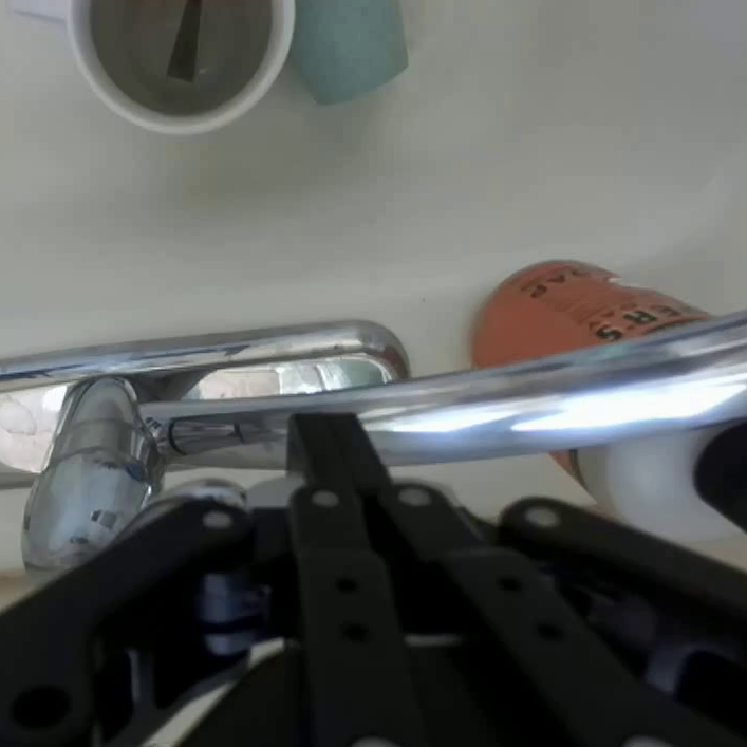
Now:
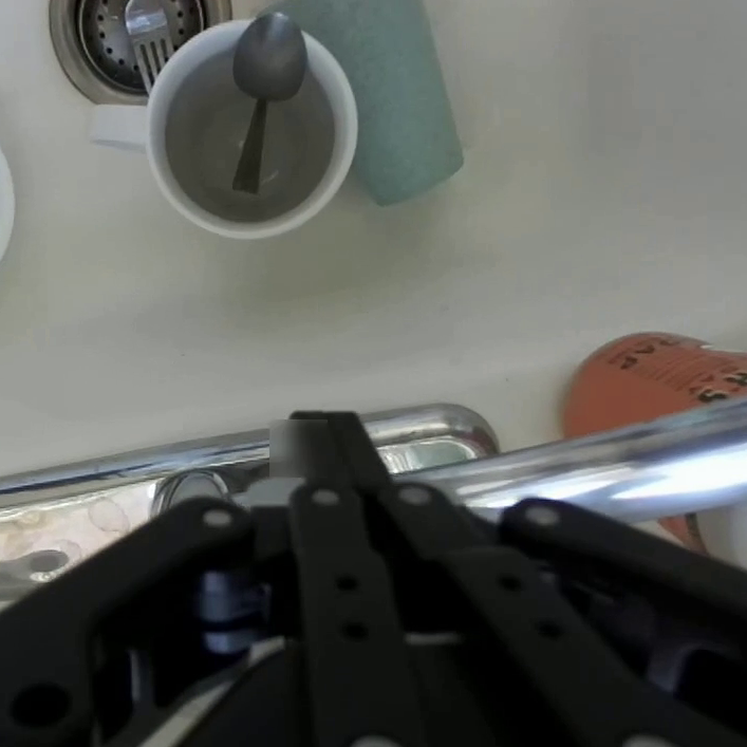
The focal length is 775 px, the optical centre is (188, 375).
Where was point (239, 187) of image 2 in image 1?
[174, 74]
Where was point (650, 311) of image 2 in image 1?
[569, 238]
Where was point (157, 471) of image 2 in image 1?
[69, 375]
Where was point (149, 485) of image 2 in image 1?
[58, 388]
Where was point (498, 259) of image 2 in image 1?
[434, 171]
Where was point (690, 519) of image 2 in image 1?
[572, 453]
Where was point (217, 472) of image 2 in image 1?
[127, 379]
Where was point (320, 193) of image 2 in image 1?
[252, 89]
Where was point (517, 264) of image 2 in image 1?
[452, 177]
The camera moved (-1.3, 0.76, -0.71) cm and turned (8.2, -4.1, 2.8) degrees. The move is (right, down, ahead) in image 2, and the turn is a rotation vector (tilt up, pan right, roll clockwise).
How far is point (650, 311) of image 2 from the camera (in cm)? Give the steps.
In image 1: (569, 238)
Lens distortion: small
With the camera's turn undone = (569, 238) rotated by (-8.2, 4.1, -2.8) degrees = (629, 327)
Parallax in x = 629 - 650 = -21 px
Pixels from centre = 629 - 188 = 441 px
Depth = (focal length × move right - pixels from centre × move ahead) / parallax = (775 × (-1.3) - 441 × (-0.71)) / (-21) = (-1007.5 - (-313.11)) / (-21) = -694.39 / (-21) = 33.1 cm
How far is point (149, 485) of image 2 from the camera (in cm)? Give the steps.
In image 1: (58, 388)
Lens distortion: small
With the camera's turn undone = (58, 388) rotated by (-8.2, 4.1, -2.8) degrees = (117, 504)
Parallax in x = 117 - 149 = -32 px
Pixels from centre = 117 - 188 = -71 px
Depth = (focal length × move right - pixels from centre × move ahead) / parallax = (775 × (-1.3) - (-71) × (-0.71)) / (-32) = (-1007.5 - 50.41) / (-32) = -1057.91 / (-32) = 33.1 cm
